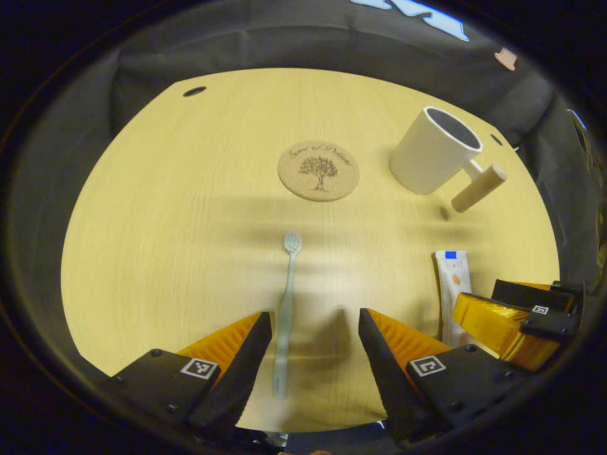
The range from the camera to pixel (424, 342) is 8 centimetres.
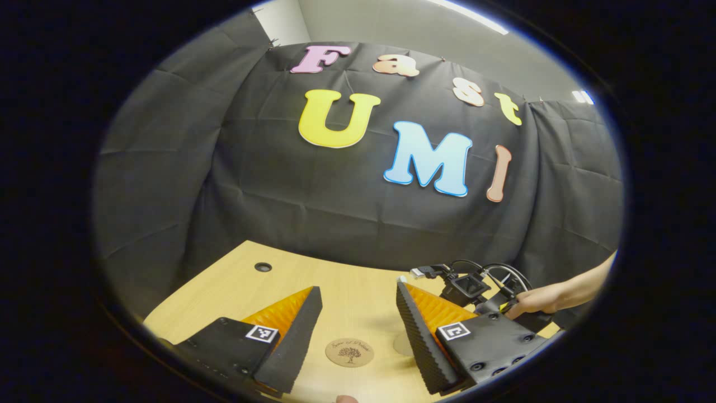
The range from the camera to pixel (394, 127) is 79 centimetres.
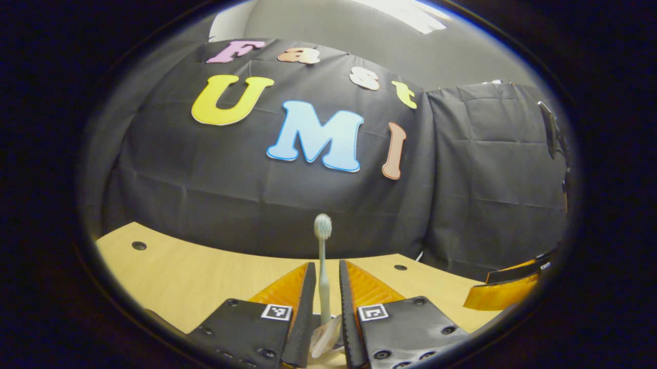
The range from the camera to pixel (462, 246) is 70 centimetres.
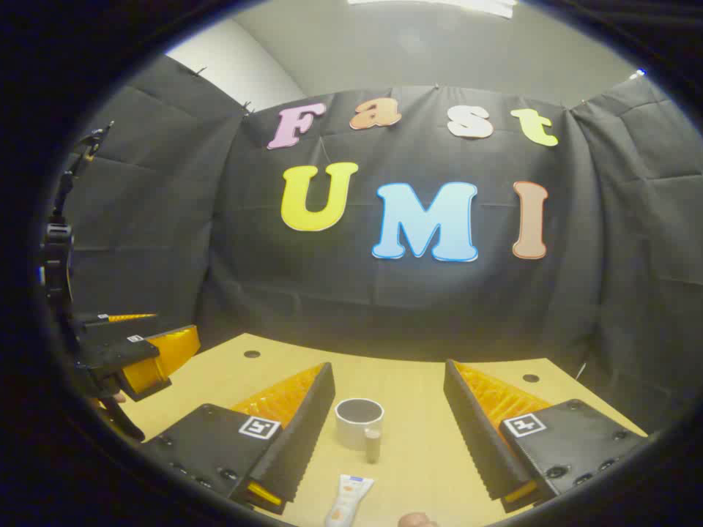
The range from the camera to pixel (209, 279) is 93 centimetres.
